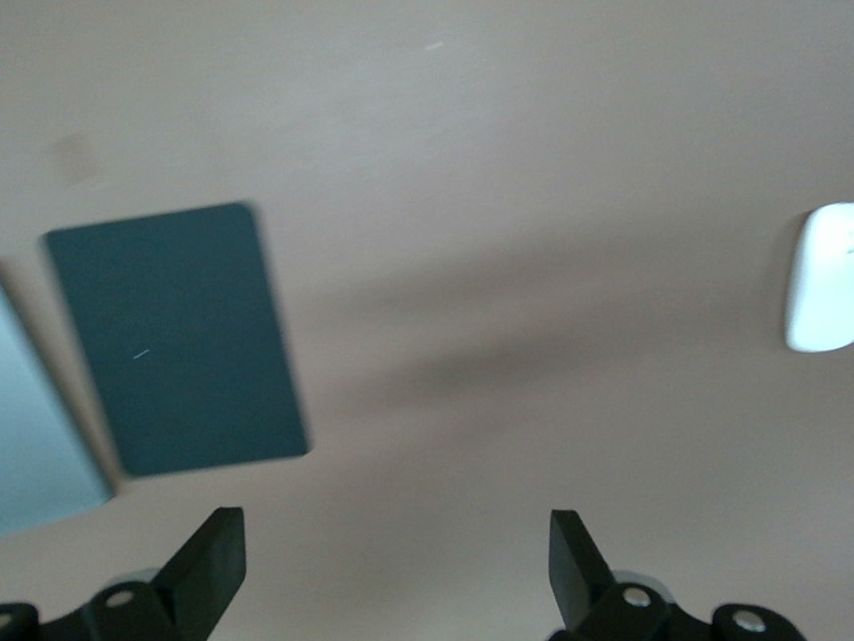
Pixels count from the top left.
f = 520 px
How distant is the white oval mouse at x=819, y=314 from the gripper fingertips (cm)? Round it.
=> 39 cm
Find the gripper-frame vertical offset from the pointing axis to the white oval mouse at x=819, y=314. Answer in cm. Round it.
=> 5 cm up
